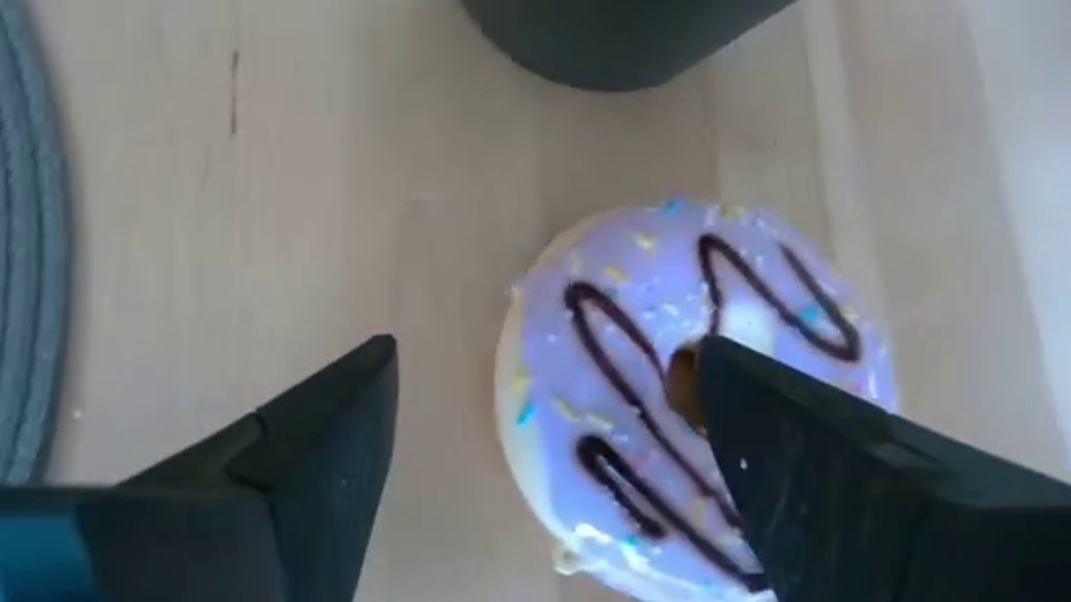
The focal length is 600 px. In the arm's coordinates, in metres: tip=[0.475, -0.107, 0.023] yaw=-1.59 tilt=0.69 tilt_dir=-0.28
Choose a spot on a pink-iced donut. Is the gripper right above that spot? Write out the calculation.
Pink-iced donut: pixel (608, 369)
Where the gripper would land: (536, 375)
Offset right in the picture ≈ 0.012 m
Offset up in the picture ≈ 0.001 m
Picture right, in the arm's axes = (cos(yaw), sin(yaw)) = (cos(-1.59), sin(-1.59)) = (-0.019, -1.000)
Picture up, in the arm's axes = (-sin(yaw), cos(yaw)) = (1.000, -0.019)
Move = offset right * picture right + offset up * picture up = 0.012 * (-0.019, -1.000) + 0.001 * (1.000, -0.019) = (0.001, -0.012) m
Target = tip + move = (0.475, -0.107) + (0.001, -0.012) = (0.476, -0.119) m
Distance to move = sqrt(0.001^2 + (-0.012)^2) = 0.012 m
Lined up (within 0.02 m)? 0.012 < 0.02, so yes
